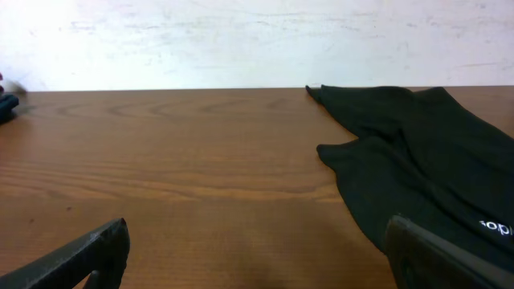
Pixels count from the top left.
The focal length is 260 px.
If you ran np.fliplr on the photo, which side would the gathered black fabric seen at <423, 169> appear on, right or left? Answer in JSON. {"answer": "left"}
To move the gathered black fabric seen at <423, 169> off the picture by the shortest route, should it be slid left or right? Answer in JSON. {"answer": "right"}
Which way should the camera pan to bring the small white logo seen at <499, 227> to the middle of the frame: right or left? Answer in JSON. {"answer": "right"}
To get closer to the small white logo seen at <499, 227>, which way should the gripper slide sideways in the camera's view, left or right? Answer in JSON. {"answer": "right"}
